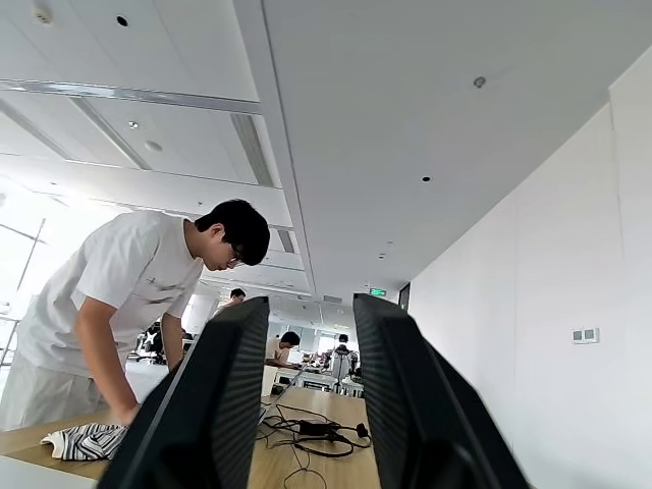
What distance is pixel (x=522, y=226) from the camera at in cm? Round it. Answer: 169
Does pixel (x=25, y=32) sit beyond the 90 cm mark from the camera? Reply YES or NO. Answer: YES
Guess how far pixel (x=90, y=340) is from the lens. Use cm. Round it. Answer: 81
